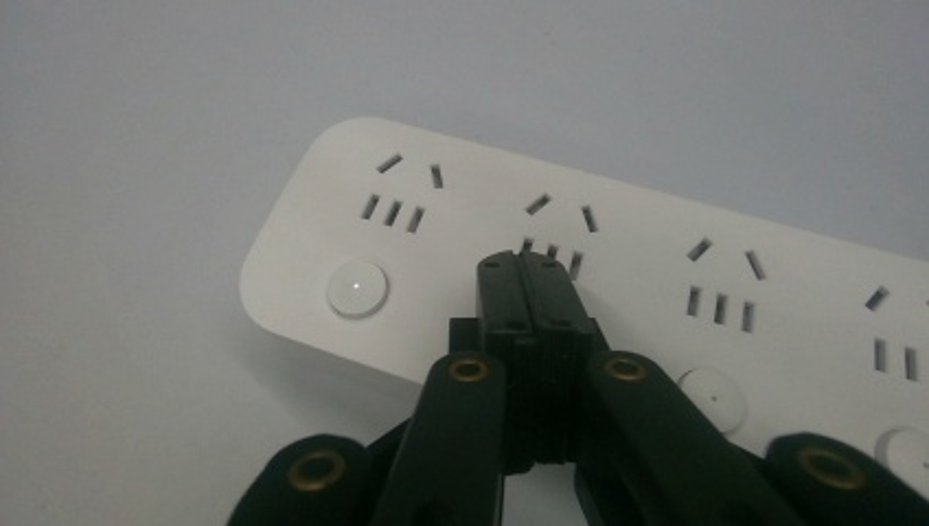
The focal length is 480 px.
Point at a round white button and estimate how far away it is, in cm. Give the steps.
Location: (360, 290)
Edge pixels: (327, 290), (386, 290)
Apparent span = 386 - 327 = 59 px
Physical span: about 1.4 cm
Depth = focal length * physical span / apparent span = 480 * 1.4 / 59 = 11.4 cm
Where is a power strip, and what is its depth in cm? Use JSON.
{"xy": [461, 220], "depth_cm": 12.3}
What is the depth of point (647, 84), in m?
0.181
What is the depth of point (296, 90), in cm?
18.2
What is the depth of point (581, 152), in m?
0.168
